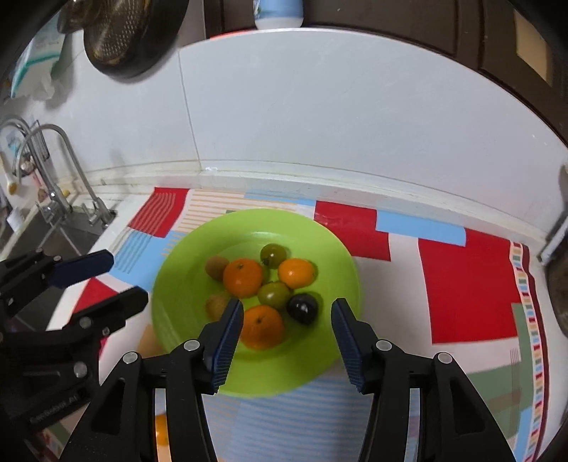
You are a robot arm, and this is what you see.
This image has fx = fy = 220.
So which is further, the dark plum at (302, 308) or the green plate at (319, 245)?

The green plate

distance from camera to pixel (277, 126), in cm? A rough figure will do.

25 cm

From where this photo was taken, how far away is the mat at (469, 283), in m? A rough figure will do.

0.21 m

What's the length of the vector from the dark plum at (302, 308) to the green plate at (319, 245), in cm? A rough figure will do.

9 cm

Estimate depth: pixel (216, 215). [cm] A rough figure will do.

30 cm

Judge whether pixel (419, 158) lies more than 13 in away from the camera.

Nope

